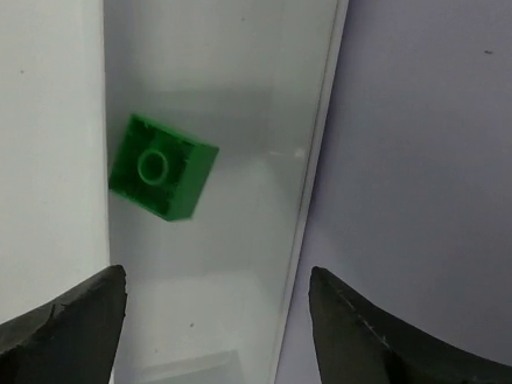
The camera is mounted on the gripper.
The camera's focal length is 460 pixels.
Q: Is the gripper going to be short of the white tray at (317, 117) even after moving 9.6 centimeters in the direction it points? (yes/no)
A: no
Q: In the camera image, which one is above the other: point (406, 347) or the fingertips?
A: the fingertips
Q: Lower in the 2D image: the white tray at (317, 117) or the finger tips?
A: the finger tips
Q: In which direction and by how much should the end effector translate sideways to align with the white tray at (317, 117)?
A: right 3.8 centimeters
